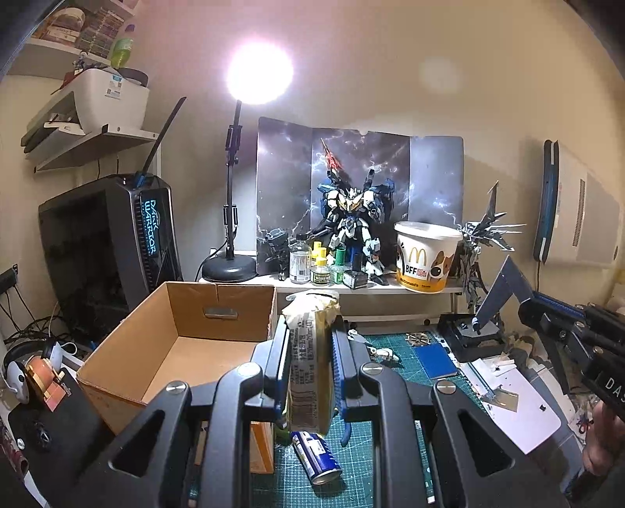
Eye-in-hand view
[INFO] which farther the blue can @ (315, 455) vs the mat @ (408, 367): The mat
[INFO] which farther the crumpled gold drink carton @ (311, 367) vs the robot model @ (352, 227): The robot model
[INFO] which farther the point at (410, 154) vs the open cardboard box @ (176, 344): The point at (410, 154)
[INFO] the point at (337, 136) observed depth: 599 mm
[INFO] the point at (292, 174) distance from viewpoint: 589 mm
